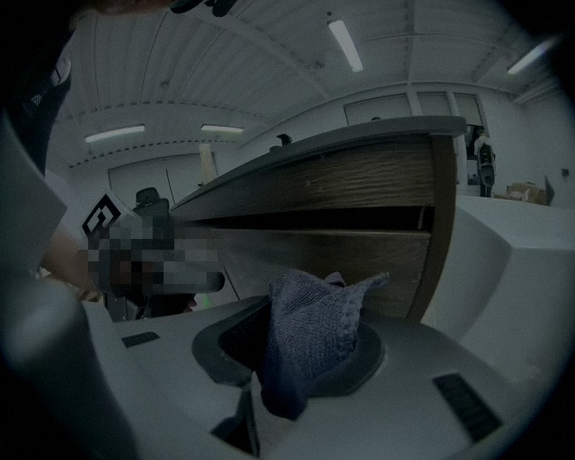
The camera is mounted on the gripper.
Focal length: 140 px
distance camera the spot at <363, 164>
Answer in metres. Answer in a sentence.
The picture puts the spot at <363, 164> at a depth of 0.093 m.
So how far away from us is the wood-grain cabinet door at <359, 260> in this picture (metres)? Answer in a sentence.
The z-distance from the camera to the wood-grain cabinet door at <359, 260> is 0.125 m.
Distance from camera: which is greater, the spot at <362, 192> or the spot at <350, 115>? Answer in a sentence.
Given the spot at <362, 192> and the spot at <350, 115>, the farther one from the lens is the spot at <350, 115>.
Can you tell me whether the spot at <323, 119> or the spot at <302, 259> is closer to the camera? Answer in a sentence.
Comparing the spot at <323, 119> and the spot at <302, 259>, the smaller distance from the camera belongs to the spot at <302, 259>.
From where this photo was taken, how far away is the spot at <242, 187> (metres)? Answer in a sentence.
In this image, the depth of the spot at <242, 187> is roughly 0.175 m.
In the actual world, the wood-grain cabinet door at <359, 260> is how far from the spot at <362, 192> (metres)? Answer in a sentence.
The wood-grain cabinet door at <359, 260> and the spot at <362, 192> are 0.067 m apart.
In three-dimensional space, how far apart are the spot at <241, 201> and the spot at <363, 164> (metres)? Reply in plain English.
Straight-line distance, the spot at <241, 201> to the spot at <363, 164>: 0.156 m.
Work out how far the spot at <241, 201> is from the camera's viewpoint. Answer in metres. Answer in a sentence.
The camera is separated from the spot at <241, 201> by 0.185 m.
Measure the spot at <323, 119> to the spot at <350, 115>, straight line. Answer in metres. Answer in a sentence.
The estimated distance from the spot at <350, 115> to the spot at <323, 119> is 0.688 m.
